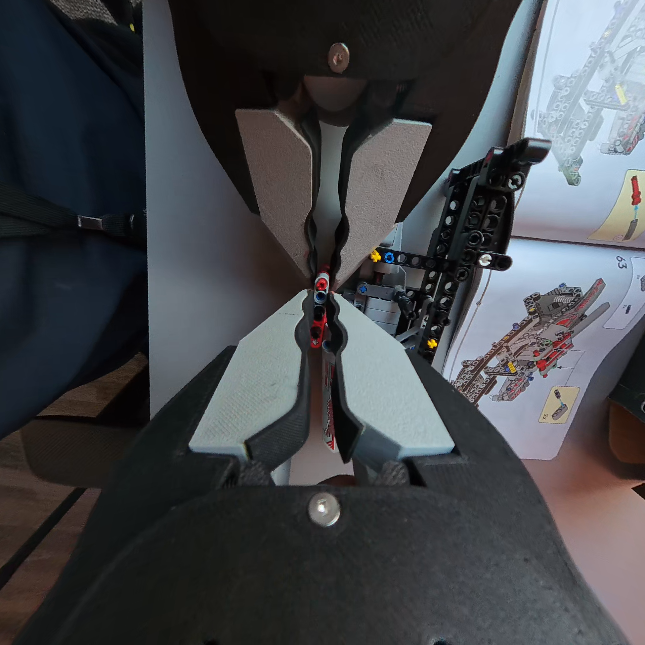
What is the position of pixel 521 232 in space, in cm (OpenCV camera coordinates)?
(13.2, -6.0, 18.0)

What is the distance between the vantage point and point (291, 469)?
24.8cm

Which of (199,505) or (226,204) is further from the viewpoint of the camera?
(226,204)

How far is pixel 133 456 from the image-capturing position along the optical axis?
6.2 cm

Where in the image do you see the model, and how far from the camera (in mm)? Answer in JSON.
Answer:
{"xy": [464, 244], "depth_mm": 127}

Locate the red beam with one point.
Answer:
(318, 324)

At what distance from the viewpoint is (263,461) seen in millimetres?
66

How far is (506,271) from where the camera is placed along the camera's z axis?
181 millimetres

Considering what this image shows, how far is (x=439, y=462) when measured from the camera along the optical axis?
6.2 cm

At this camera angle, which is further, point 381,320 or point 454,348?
point 454,348

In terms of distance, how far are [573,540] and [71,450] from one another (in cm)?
58.1

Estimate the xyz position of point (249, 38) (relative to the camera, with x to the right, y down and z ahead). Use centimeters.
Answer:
(-1.9, -7.3, 6.9)

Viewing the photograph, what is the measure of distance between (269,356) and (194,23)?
94 mm

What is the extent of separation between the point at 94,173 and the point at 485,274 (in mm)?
287

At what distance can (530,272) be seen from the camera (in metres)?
0.182

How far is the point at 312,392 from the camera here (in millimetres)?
223

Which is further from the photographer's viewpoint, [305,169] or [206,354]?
[206,354]

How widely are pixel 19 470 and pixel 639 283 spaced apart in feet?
6.441

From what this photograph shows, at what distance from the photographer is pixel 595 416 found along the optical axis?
0.240 metres

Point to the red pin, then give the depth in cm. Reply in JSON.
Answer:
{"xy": [322, 286], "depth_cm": 14.2}
